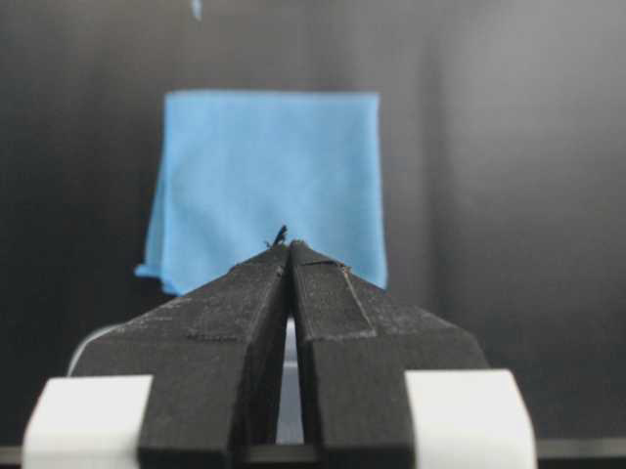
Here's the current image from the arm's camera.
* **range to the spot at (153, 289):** 397 millimeters
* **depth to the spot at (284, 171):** 424 millimeters
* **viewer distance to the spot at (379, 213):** 415 millimeters
